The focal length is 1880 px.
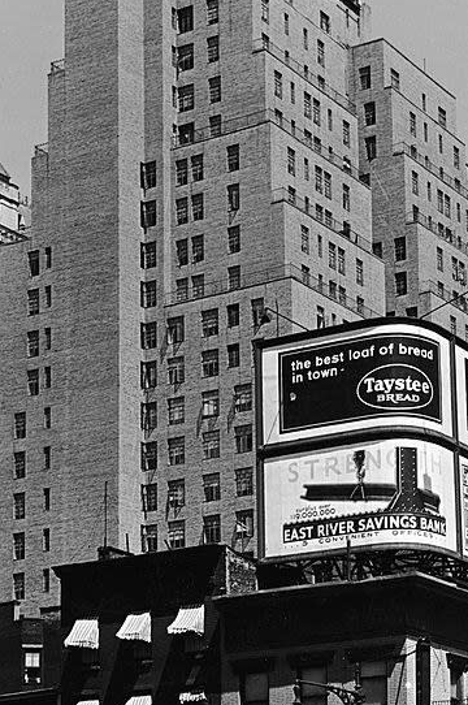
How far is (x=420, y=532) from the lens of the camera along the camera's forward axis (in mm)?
62506

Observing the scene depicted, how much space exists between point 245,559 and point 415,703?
30.6 feet

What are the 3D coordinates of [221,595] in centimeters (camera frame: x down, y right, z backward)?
(831, -42, -6400)

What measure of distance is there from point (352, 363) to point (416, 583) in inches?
338

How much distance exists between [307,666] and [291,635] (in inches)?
46.0

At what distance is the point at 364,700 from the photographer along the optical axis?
60110 millimetres

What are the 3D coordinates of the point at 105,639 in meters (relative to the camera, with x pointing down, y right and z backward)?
(10.13, -4.53, -65.92)

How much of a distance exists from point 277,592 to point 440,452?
295 inches

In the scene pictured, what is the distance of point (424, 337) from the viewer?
2554 inches

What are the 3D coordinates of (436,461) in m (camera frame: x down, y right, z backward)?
(3.70, 6.89, -63.83)

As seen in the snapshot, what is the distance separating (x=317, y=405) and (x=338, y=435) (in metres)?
1.52

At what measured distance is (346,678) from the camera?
60.9 meters

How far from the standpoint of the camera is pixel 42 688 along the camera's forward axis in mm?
69108

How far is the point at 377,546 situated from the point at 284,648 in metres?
4.61

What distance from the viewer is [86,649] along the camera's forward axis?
217 feet

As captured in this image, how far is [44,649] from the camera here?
78192 millimetres

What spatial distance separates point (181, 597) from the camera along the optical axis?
64871 mm

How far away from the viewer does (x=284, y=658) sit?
62124mm
